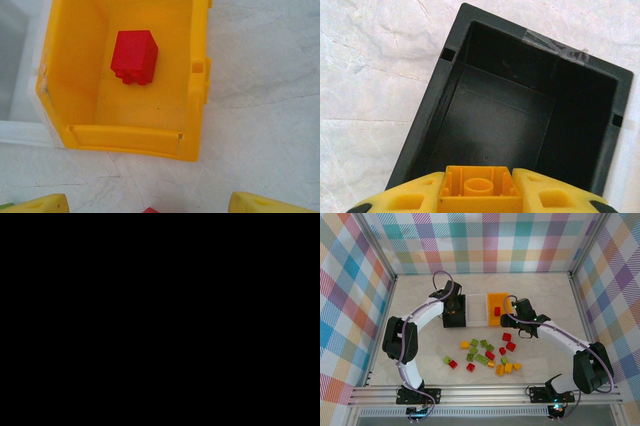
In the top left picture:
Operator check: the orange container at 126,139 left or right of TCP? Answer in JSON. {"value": "left"}
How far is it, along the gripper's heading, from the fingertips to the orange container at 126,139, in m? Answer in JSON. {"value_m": 0.082}
